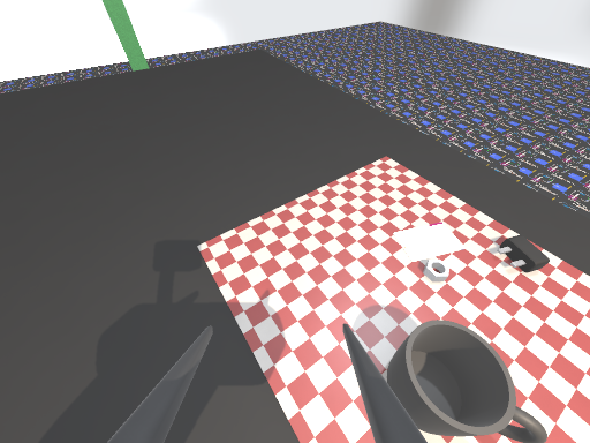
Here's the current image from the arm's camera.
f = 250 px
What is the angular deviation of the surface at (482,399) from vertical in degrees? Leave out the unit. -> 2
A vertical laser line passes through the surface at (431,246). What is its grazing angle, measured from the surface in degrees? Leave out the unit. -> 90
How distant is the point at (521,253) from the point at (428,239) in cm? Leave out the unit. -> 11.0
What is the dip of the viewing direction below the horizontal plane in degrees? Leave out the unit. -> 47
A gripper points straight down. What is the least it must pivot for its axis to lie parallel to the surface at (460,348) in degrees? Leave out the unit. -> 1
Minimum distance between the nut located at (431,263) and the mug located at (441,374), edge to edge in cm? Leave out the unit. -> 8.7
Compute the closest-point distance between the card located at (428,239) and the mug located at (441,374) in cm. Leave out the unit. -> 11.3
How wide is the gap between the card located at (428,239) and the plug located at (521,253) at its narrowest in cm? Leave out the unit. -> 3.6
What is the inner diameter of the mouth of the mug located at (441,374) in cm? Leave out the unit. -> 6.9
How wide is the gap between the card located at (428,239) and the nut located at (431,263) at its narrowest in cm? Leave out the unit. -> 0.8
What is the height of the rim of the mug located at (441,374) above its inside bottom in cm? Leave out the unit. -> 6.8
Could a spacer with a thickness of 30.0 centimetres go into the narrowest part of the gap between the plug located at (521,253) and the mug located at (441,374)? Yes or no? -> no
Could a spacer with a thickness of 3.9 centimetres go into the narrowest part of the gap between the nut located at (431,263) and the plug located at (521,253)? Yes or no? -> yes
